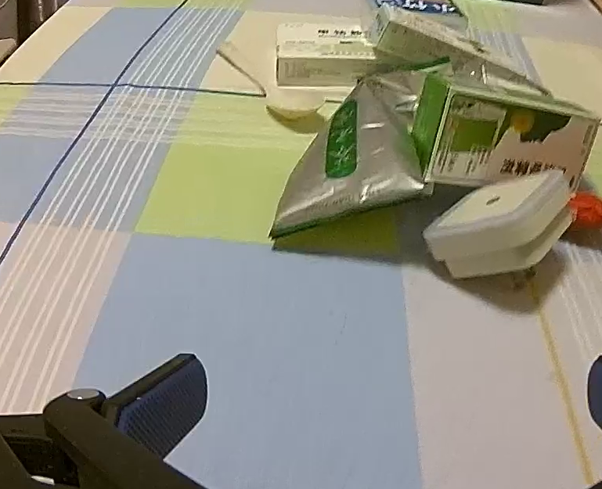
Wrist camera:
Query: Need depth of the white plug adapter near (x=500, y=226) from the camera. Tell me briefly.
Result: It's 255mm away.
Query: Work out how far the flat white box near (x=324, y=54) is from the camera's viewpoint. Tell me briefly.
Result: The flat white box near (x=324, y=54) sits about 440mm away.
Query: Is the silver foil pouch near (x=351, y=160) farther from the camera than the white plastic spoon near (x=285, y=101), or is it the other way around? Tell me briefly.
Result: The white plastic spoon is the farther one.
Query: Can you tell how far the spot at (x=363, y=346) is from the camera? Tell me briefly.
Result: Somewhere near 263mm.
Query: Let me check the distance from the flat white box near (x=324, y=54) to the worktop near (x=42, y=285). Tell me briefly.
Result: Straight line: 275mm.
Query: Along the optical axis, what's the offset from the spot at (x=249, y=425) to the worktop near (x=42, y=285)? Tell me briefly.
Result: 54mm behind.
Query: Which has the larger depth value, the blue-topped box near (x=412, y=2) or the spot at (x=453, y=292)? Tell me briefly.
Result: I'd go with the blue-topped box near (x=412, y=2).
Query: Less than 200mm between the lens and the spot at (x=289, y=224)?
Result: no
